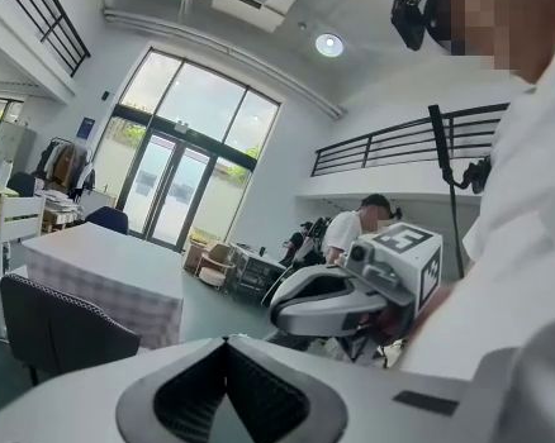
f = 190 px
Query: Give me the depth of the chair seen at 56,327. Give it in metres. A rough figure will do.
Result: approximately 0.20 metres
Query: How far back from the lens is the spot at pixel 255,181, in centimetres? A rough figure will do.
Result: approximately 425 centimetres
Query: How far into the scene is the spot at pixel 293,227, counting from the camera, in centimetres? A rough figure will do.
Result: approximately 468 centimetres
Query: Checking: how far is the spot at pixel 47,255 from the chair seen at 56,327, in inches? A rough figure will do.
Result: approximately 15 inches
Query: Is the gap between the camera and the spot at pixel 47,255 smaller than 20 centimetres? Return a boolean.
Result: false
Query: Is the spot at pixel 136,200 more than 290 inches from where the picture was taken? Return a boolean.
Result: false
